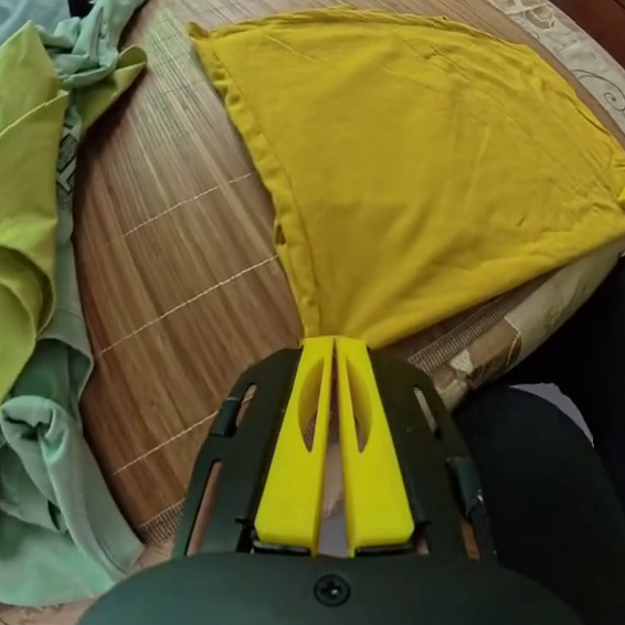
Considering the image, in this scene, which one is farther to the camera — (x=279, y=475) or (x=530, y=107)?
(x=530, y=107)

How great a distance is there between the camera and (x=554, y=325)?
0.931 feet

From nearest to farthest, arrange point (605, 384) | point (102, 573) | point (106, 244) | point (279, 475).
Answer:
point (279, 475), point (102, 573), point (106, 244), point (605, 384)

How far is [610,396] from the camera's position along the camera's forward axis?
0.957ft

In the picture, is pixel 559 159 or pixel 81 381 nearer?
pixel 81 381

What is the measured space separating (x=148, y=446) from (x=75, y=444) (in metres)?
0.05

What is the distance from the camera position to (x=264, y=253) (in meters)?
0.23

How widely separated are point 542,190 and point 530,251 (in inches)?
4.07

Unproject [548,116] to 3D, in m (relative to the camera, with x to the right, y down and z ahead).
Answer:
(0.355, -0.319, 0.343)

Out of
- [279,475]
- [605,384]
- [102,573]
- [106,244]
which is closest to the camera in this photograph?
[279,475]

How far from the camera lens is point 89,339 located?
0.19m

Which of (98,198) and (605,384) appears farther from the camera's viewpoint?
(605,384)

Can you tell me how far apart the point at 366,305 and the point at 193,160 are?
194mm

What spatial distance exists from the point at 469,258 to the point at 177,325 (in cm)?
23.5

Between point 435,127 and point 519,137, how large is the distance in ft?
0.45

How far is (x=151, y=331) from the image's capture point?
0.20m

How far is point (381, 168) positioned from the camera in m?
0.25

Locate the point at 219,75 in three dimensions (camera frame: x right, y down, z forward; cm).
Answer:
(-10.0, -24.8, 26.7)

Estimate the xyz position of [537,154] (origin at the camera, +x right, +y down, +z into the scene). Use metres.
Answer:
(0.278, -0.211, 0.304)

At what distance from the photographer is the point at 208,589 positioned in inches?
1.57

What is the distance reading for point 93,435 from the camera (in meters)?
0.17

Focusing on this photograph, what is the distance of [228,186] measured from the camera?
0.24 m

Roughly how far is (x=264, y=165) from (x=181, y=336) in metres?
0.14
